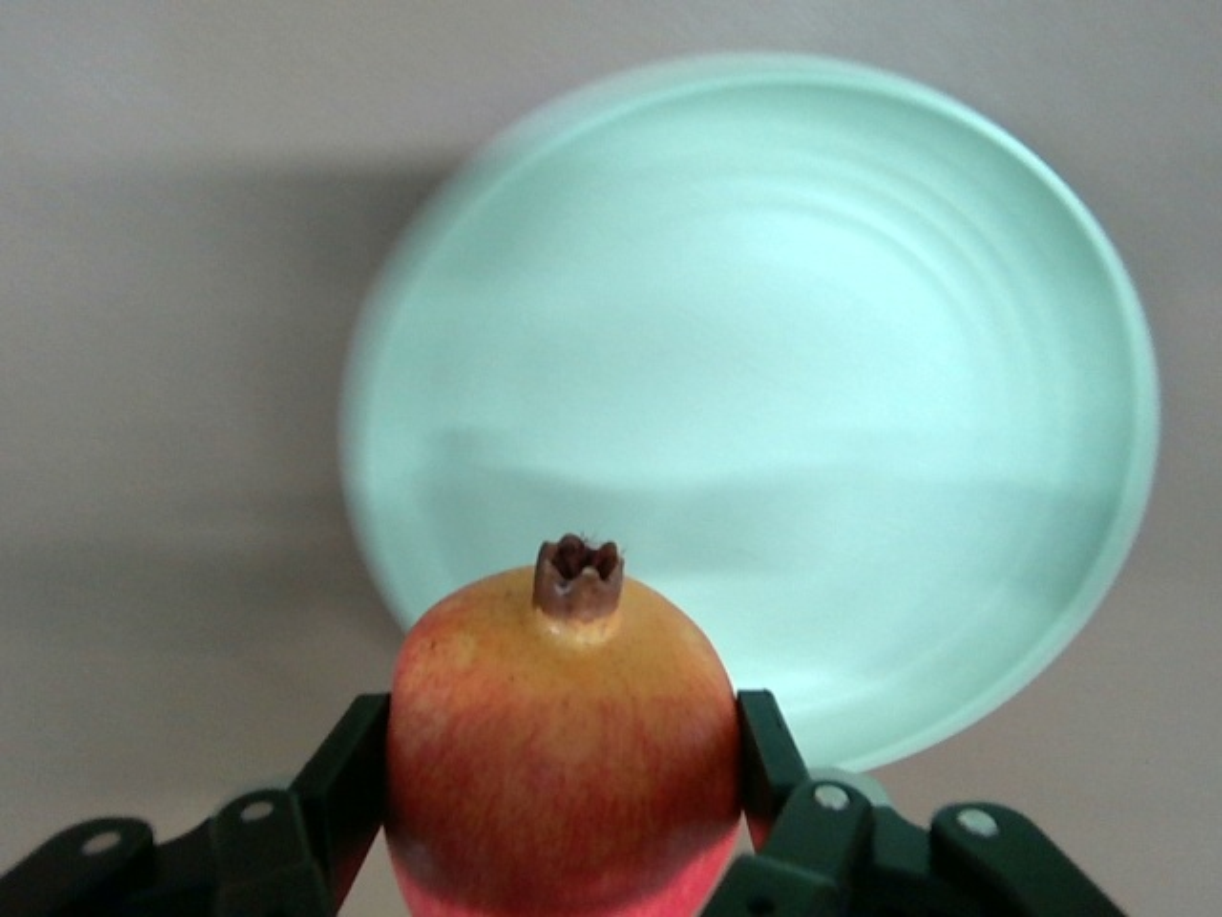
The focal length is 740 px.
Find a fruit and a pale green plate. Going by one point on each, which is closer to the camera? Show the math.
Fruit: at (562, 740), depth ~ 13.3 cm
Pale green plate: at (766, 323), depth ~ 21.0 cm
Comparison: 13.3 < 21.0
Closer: fruit
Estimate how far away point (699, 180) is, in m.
0.195
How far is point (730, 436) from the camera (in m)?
0.222
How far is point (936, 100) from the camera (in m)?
0.189
